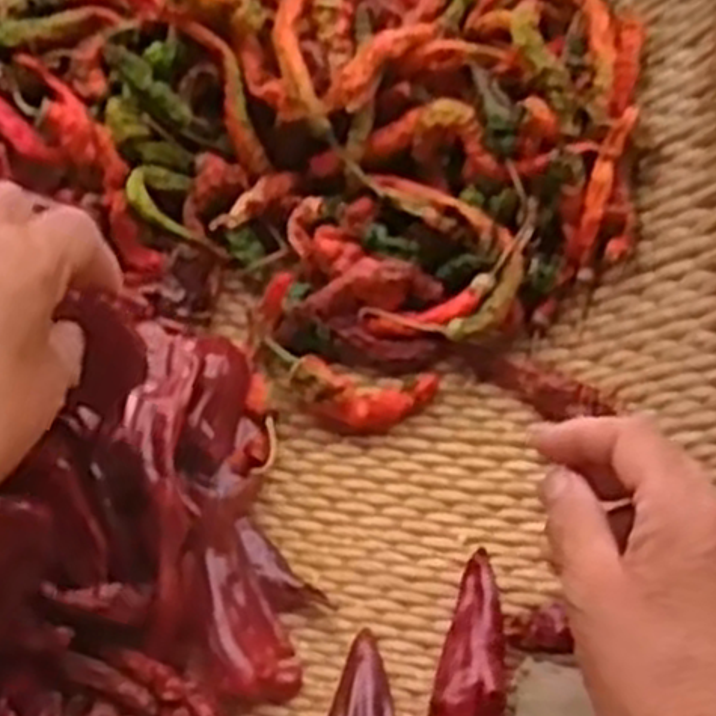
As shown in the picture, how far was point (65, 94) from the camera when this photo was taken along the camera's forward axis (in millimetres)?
564

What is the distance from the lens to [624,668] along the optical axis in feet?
1.19

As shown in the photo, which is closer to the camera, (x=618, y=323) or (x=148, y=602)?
(x=148, y=602)

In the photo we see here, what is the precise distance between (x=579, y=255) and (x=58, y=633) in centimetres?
28.6

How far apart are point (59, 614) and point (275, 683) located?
8.7 cm

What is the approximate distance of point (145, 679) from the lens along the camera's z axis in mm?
435

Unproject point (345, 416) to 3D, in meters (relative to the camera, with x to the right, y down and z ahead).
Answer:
(-0.005, 0.026, 0.517)

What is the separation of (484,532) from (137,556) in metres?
0.15

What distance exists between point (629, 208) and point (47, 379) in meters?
0.29

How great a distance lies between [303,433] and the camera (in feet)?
1.73

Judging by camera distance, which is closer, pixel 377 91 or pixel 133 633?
pixel 133 633

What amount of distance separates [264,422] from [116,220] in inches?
4.82

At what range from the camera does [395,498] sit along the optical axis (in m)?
0.51

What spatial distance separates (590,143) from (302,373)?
0.17 m

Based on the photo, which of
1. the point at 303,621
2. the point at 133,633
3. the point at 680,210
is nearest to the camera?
the point at 133,633

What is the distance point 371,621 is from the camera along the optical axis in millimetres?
474

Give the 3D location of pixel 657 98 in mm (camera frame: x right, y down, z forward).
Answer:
(143, -123, 563)

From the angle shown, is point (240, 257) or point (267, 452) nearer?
point (267, 452)

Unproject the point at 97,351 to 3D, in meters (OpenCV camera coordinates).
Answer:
(-0.094, -0.002, 0.420)

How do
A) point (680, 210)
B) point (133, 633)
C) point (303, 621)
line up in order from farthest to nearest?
point (680, 210) → point (303, 621) → point (133, 633)

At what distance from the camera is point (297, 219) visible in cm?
55.4

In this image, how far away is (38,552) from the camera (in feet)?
1.37

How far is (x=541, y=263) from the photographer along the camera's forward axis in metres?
0.54
